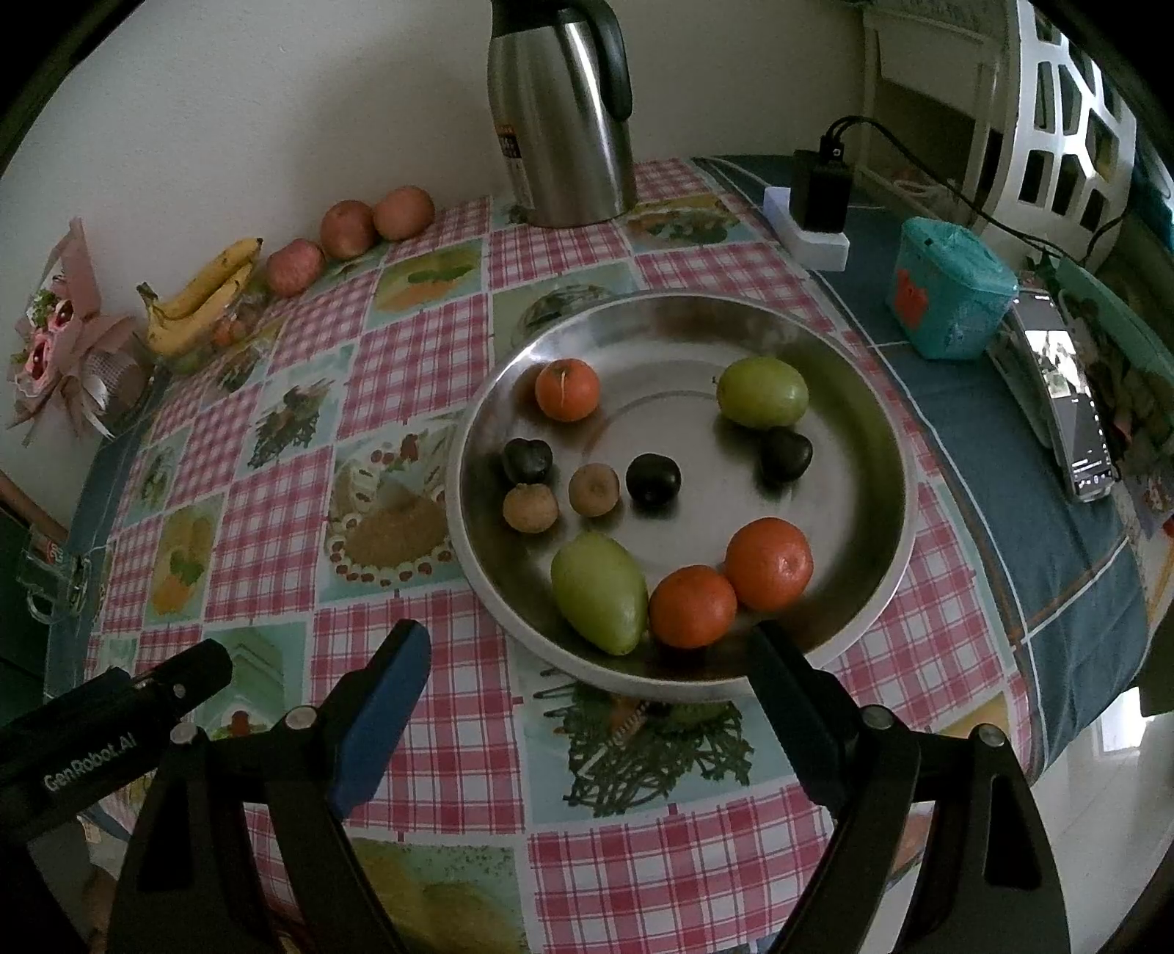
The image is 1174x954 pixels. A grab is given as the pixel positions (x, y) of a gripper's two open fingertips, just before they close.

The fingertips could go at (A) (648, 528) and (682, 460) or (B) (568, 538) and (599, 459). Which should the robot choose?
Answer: A

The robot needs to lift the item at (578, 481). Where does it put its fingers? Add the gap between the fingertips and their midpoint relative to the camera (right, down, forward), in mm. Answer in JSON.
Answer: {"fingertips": [[617, 458], [635, 532]], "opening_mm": 44, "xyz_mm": [20, -5, 225]}

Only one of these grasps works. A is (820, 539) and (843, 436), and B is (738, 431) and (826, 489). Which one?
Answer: B

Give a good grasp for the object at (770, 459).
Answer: [[736, 448], [822, 484]]

